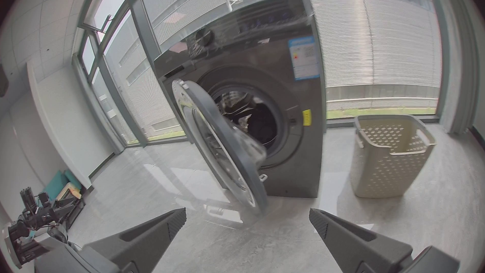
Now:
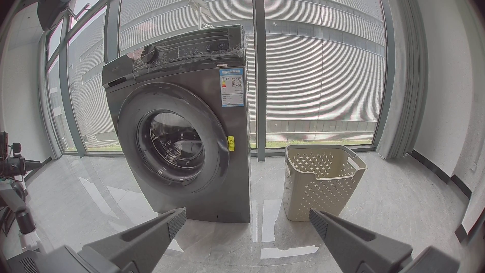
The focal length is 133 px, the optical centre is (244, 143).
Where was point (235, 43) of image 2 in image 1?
[301, 10]
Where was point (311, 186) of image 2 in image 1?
[384, 161]
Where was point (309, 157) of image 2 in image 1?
[378, 128]
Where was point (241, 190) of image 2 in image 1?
[314, 165]
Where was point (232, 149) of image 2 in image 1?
[308, 123]
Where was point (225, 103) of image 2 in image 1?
[298, 75]
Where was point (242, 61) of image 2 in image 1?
[311, 28]
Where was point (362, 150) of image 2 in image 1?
[426, 121]
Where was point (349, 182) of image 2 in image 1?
[420, 158]
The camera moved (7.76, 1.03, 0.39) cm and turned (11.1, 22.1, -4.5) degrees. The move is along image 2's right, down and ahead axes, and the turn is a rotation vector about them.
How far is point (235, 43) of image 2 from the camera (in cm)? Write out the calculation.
In image 1: (301, 10)
Lens distortion: too large to triangulate
Depth ≈ 30.4 cm
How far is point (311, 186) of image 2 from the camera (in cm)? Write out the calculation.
In image 1: (384, 161)
Lens distortion: too large to triangulate
Depth ≈ 51.1 cm
